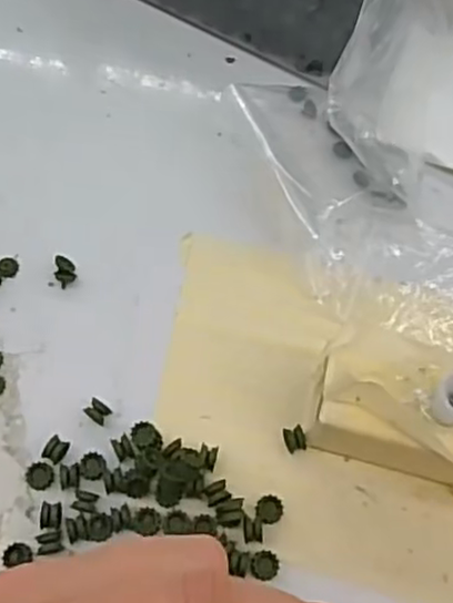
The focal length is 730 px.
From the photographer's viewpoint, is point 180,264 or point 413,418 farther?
point 180,264

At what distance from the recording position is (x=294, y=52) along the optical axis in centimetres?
32.7

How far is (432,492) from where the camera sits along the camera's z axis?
0.256 m

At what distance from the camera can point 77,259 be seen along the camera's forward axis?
28.2cm

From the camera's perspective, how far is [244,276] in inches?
11.08

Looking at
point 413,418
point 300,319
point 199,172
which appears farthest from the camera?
point 199,172

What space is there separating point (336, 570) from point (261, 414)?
0.181 ft

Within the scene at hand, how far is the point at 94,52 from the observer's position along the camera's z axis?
1.070 feet

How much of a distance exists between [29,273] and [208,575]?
163mm

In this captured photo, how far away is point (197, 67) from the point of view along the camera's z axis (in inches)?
12.81

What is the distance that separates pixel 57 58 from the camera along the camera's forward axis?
325 millimetres

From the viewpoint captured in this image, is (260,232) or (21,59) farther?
(21,59)

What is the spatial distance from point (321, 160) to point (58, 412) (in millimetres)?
147

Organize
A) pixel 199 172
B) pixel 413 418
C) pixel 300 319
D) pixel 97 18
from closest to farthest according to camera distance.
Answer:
pixel 413 418, pixel 300 319, pixel 199 172, pixel 97 18

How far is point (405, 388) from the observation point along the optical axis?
0.777 feet

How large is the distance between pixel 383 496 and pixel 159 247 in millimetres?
123

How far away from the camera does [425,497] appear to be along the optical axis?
25.5cm

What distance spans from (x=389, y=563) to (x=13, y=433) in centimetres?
13.3

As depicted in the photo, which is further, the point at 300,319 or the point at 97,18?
the point at 97,18

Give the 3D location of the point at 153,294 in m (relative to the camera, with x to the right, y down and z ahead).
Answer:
(-0.028, -0.003, 0.280)

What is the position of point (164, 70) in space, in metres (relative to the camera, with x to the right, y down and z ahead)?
(-0.028, -0.105, 0.324)

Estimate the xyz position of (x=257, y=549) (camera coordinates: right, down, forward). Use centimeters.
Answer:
(1.0, 8.0, 24.3)

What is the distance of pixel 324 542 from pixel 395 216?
12.8 centimetres
